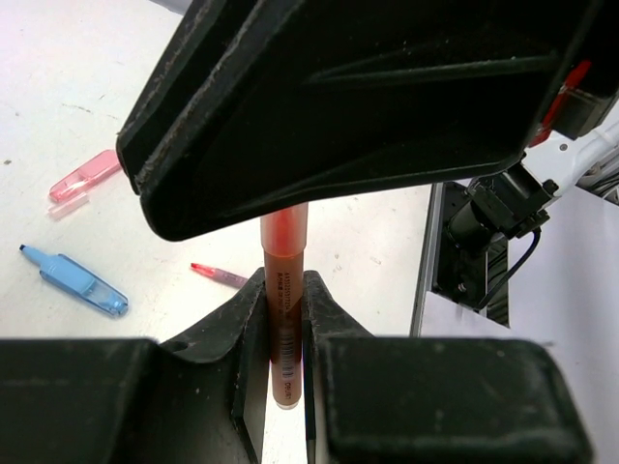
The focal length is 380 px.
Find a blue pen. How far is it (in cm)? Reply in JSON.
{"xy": [75, 278], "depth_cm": 34.9}
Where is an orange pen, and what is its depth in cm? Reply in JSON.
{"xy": [283, 242], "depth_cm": 10.0}
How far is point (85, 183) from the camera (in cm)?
41.1
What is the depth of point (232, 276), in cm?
40.1
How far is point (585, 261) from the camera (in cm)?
58.7
